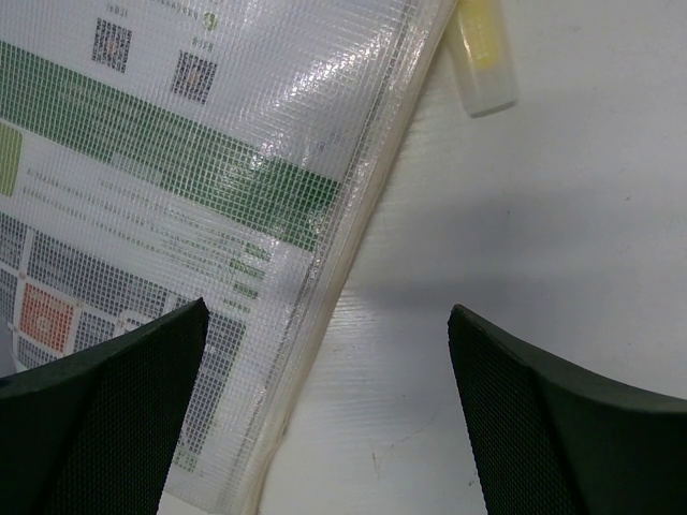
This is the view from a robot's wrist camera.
[request] If we only count the gripper's forward direction, how far is the yellow highlighter from the fingertips (centimetres)?
[reply] 10.9
[request] Left or right: which way must the jaws travel to line up with the yellow highlighter?
[reply] right
